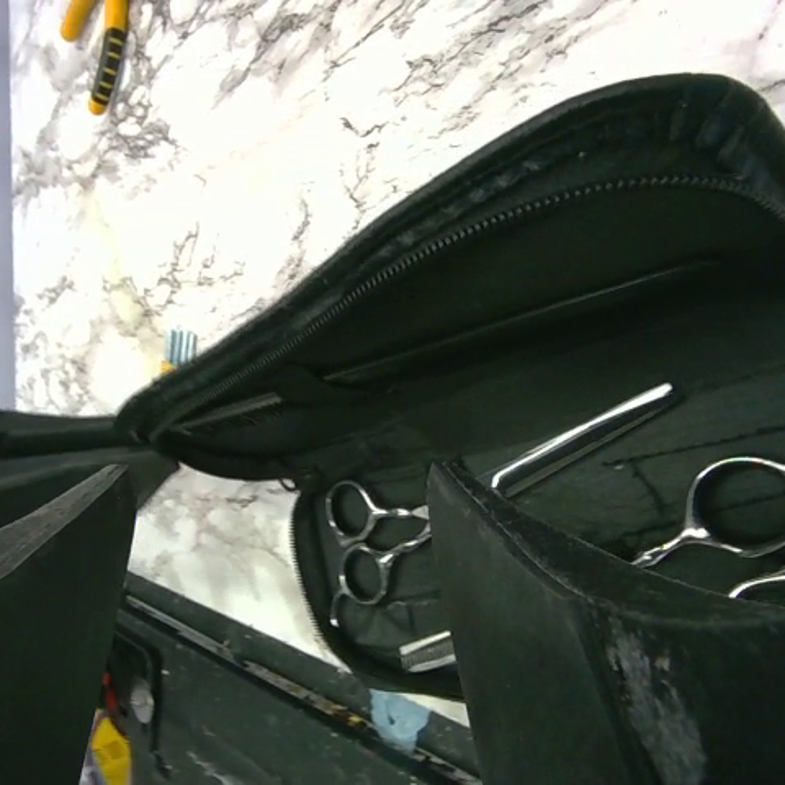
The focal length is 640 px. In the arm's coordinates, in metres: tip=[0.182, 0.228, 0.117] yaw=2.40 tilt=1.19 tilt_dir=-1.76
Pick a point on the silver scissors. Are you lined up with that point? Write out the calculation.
Silver scissors: pixel (695, 532)
Where the gripper would land, going straight down: (525, 460)
Gap right in the picture ~ 0.050 m
Gap up in the picture ~ -0.018 m
Picture right, in the arm's axes = (cos(yaw), sin(yaw)) = (cos(2.40), sin(2.40)) = (-0.737, 0.675)
Picture up, in the arm's axes = (-sin(yaw), cos(yaw)) = (-0.675, -0.737)
Move = gap right * picture right + gap up * picture up = 0.050 * (-0.737, 0.675) + (-0.018) * (-0.675, -0.737) = (-0.025, 0.047) m
Target = tip + move = (0.182, 0.228) + (-0.025, 0.047) = (0.157, 0.275) m
Length of the move = sqrt((-0.025)**2 + 0.047**2) = 0.053 m
Lined up (within 0.02 m)? 0.053 >= 0.02, so no
